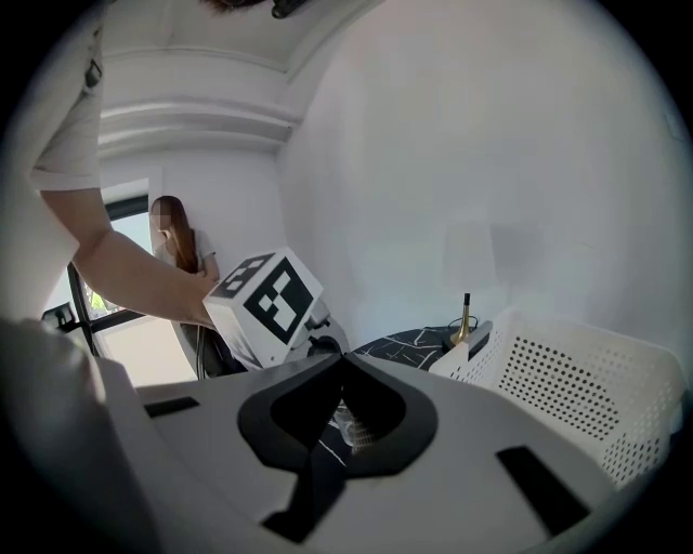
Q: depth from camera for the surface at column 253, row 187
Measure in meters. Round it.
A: approximately 1.21 m
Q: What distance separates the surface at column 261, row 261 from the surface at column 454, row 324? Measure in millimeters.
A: approximately 706 mm
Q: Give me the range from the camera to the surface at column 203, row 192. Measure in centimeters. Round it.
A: approximately 93 cm
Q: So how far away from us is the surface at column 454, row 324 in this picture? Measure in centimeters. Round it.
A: approximately 57 cm
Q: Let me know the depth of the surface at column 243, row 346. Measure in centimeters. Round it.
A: approximately 10 cm
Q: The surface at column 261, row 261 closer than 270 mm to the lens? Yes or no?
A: yes
